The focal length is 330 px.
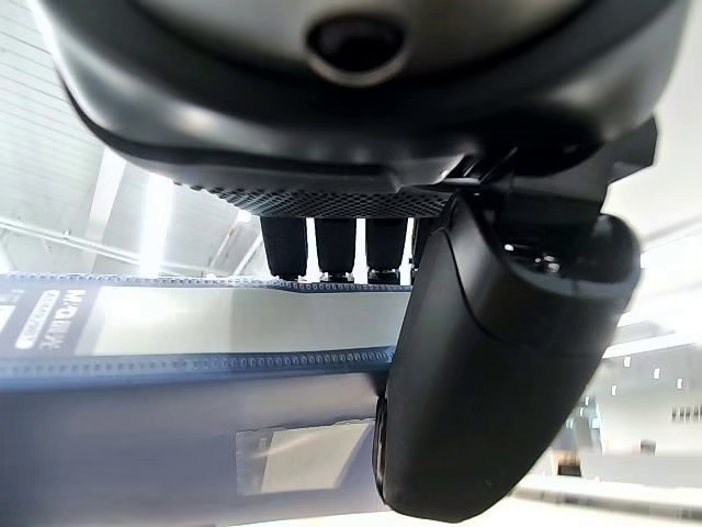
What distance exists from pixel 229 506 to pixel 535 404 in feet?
0.400

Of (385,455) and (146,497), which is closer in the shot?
(385,455)

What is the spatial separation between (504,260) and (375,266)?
9.2cm

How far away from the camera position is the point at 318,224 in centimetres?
12.8

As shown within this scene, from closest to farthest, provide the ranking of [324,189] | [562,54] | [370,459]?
[562,54] < [324,189] < [370,459]

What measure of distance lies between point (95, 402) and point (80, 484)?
0.157 ft

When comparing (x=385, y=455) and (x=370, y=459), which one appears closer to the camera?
(x=385, y=455)

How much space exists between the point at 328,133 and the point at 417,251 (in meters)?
0.083

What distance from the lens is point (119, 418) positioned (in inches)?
3.87

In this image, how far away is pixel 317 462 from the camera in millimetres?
115

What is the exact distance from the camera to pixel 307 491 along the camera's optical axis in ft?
0.409

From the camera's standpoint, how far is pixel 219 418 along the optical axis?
100 millimetres

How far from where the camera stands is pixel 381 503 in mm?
135

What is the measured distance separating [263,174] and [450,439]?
2.64 inches

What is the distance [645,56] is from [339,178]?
47 mm

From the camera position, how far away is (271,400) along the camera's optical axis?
0.098 m

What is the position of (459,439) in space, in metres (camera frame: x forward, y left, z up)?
(0.072, -0.020, -0.035)

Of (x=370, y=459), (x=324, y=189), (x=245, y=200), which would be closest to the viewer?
(x=324, y=189)

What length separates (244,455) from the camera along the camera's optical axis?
0.108 metres

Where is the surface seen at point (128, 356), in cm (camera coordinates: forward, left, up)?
(9.9, 7.1, -2.4)

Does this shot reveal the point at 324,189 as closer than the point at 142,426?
Yes

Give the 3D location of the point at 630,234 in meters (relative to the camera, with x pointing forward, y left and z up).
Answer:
(0.061, -0.048, 0.008)

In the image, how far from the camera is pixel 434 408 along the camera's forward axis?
0.073 m
